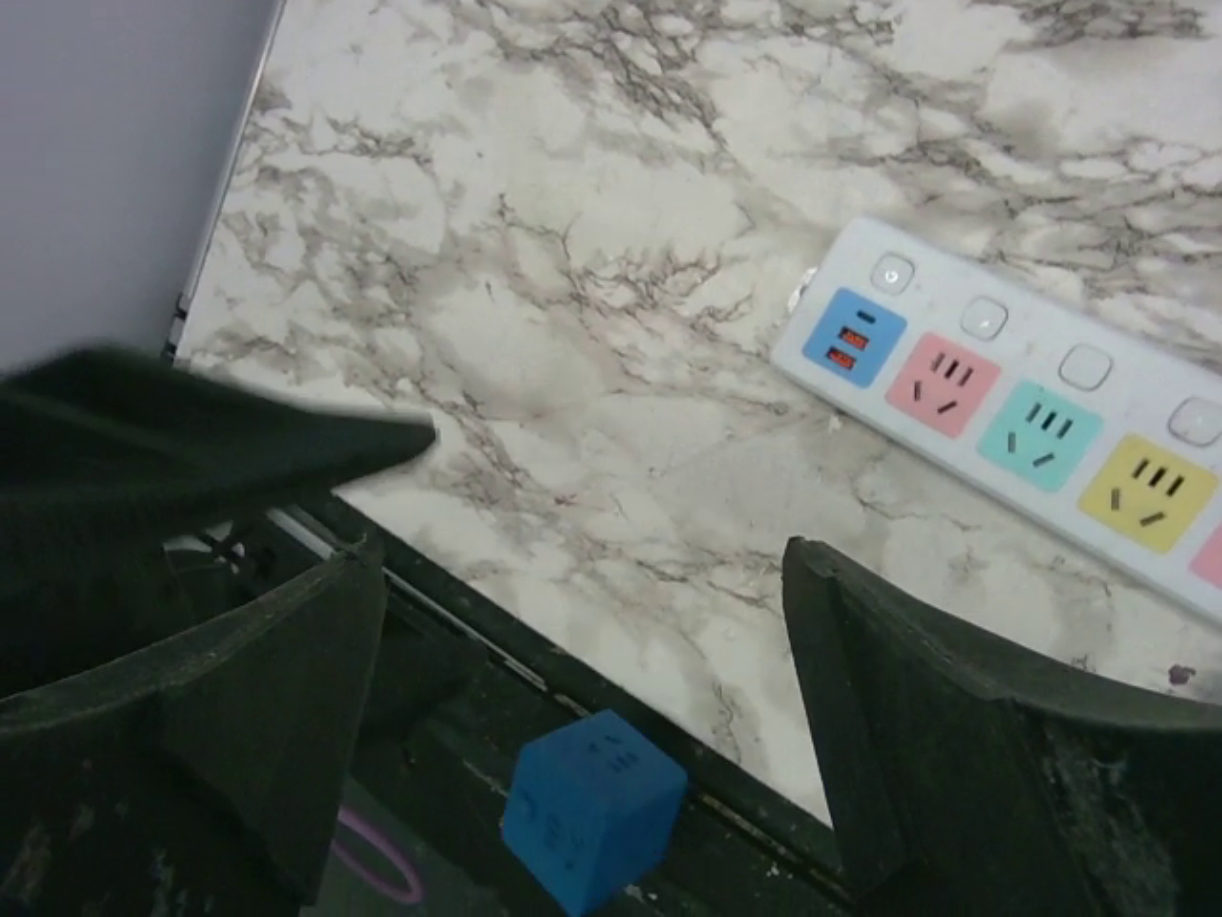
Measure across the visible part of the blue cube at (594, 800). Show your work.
Physical size ≈ 8.0 cm
Opposite edges: (523, 864), (655, 748)
Apparent size = √((655 − 523)² + (864 − 748)²) = 176 px
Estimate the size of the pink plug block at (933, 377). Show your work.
Physical size ≈ 3.4 cm
Opposite edges: (907, 362), (979, 406)
Apparent size = √((979 − 907)² + (406 − 362)²) = 84 px
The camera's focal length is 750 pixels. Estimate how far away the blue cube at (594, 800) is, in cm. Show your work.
Depth = focal length × physical size ÷ apparent size = 750 × 8.0 ÷ 176 = 34.1 cm
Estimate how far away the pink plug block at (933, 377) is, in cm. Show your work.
Depth = focal length × physical size ÷ apparent size = 750 × 3.4 ÷ 84 = 30.4 cm
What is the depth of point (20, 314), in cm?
53.8
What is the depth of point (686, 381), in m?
0.393
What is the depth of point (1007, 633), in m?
0.325
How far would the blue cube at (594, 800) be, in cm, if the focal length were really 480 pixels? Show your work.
Depth = focal length × physical size ÷ apparent size = 480 × 8.0 ÷ 176 = 21.8 cm
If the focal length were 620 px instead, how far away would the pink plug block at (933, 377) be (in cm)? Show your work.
Depth = focal length × physical size ÷ apparent size = 620 × 3.4 ÷ 84 = 25.1 cm
